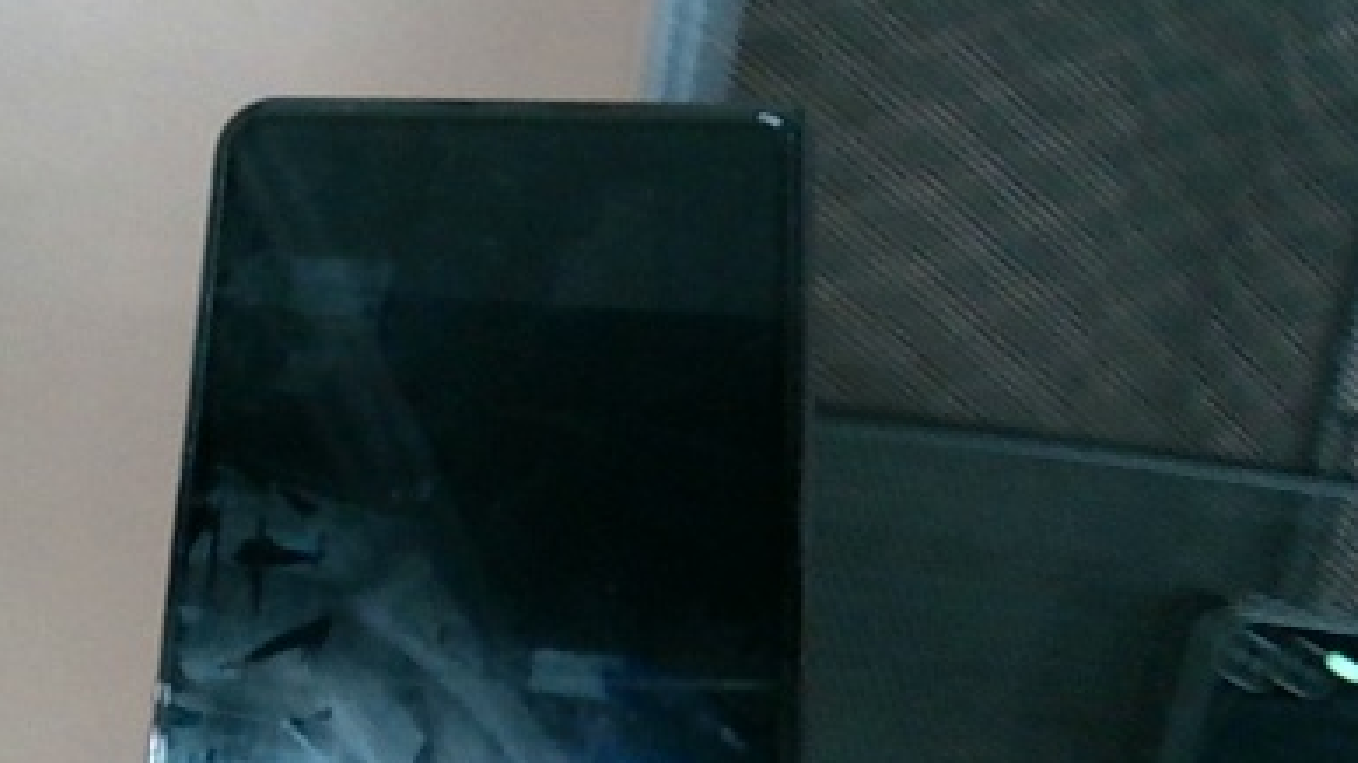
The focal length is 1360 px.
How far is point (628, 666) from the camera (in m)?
0.145
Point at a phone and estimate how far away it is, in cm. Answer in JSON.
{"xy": [474, 726], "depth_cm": 14.6}
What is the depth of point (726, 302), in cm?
15.1
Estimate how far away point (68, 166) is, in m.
0.394
